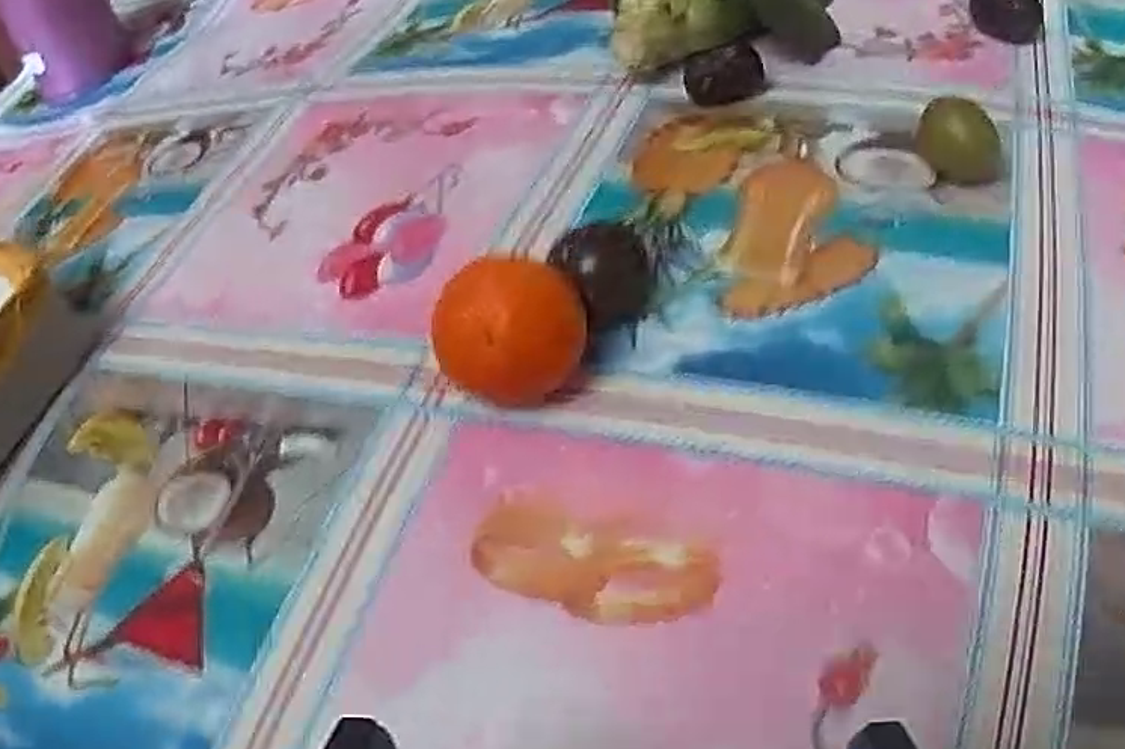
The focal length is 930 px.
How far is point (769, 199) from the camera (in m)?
0.254
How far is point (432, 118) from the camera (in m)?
0.318
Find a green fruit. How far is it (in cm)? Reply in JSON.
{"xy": [956, 140], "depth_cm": 23.5}
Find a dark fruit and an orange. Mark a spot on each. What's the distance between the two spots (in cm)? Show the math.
Dark fruit: at (603, 255), depth ≈ 22.1 cm
Orange: at (504, 317), depth ≈ 20.1 cm
Gap in the image plane ≈ 2.9 cm
Depth gap = 22.1 - 20.1 = 2.0 cm
Distance = √(gap in the image plane² + depth gap²) = √(2.9² + 2.0²) = 3.5 cm
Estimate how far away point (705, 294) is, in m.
0.235
